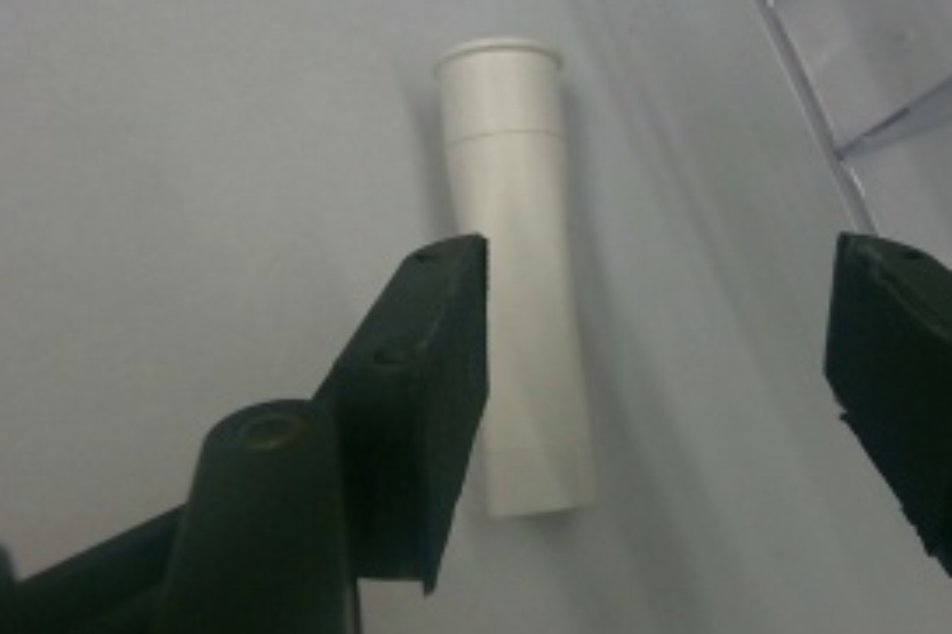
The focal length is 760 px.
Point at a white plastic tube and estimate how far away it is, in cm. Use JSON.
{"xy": [495, 71], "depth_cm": 14.6}
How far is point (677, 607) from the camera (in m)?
0.155
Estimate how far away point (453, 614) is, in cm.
15.1
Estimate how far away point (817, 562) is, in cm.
15.9
